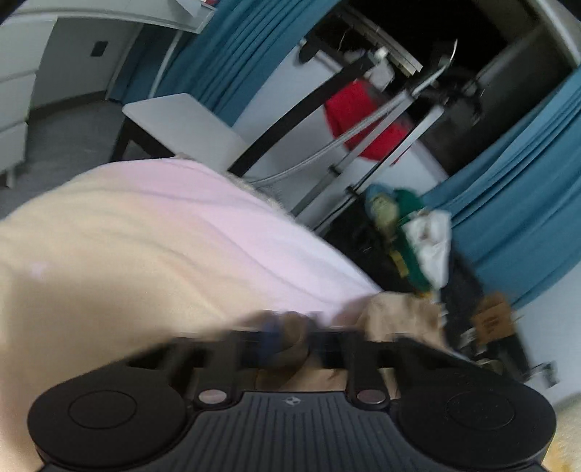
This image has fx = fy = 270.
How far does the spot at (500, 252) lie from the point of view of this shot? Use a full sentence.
In this image, the depth of the spot at (500, 252) is roughly 121.2 centimetres.
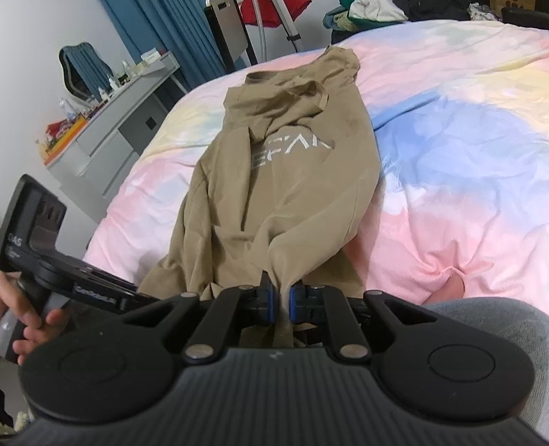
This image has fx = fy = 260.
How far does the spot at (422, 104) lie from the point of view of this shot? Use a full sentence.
In this image, the depth of the spot at (422, 104) is roughly 35.2 centimetres.
